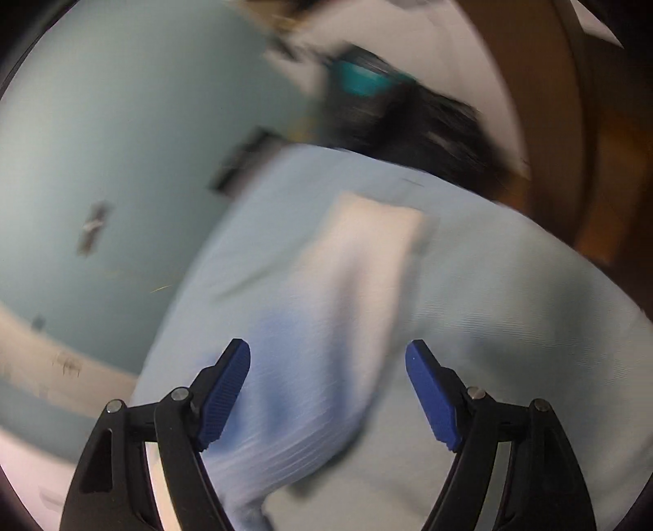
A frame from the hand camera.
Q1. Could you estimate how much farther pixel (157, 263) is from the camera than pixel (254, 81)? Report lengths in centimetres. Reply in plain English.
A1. The gap is 23.2 cm.

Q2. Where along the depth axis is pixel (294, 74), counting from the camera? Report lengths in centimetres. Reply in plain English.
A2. 116.5 cm.

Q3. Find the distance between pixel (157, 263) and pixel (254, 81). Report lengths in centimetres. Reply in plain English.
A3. It's about 127.7 cm.

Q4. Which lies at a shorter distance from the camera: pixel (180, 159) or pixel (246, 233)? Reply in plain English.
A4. Pixel (246, 233) is the nearer one.

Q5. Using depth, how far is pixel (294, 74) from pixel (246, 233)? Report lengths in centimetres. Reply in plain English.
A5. I'd say 137.8 cm.

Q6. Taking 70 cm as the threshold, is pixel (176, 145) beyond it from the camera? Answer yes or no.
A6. Yes.

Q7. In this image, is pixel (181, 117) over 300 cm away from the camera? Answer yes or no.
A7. No.

